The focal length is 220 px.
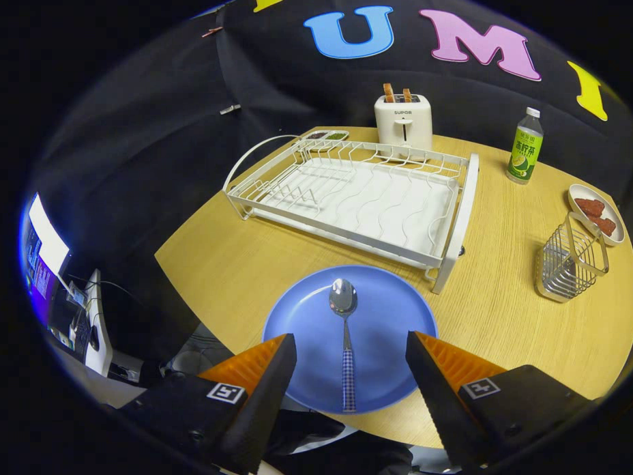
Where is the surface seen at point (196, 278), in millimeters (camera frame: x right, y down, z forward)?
(-231, 84, 373)

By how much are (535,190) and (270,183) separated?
61.1 cm

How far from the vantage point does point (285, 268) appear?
1.072 ft

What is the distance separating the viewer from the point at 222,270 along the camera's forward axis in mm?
365

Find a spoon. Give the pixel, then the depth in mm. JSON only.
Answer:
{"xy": [344, 315], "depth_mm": 237}

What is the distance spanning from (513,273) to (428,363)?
0.790 feet

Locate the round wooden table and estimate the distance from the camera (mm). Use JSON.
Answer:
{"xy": [237, 261], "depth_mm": 369}

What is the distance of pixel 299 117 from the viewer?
81.2 centimetres

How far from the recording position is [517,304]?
0.589ft

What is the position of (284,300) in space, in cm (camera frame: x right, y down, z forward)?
(-4.0, 8.3, 25.1)

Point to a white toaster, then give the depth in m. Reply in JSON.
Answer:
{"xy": [403, 120], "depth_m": 0.353}

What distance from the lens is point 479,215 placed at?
30.1cm

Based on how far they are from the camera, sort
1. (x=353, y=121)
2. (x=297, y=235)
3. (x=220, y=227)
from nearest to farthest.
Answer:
(x=297, y=235), (x=220, y=227), (x=353, y=121)

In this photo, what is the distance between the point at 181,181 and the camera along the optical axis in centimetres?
77.7

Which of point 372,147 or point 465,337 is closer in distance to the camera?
point 465,337

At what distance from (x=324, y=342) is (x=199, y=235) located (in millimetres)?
393

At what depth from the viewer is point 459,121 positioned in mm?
496

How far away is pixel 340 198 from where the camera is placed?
39.9 centimetres

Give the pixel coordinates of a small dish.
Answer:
[597,213]

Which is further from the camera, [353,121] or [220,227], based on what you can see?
[353,121]

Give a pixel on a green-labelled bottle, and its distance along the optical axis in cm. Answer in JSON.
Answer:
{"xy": [525, 149], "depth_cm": 25.5}

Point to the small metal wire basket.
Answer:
[569,261]

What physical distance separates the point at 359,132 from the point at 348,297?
620 millimetres
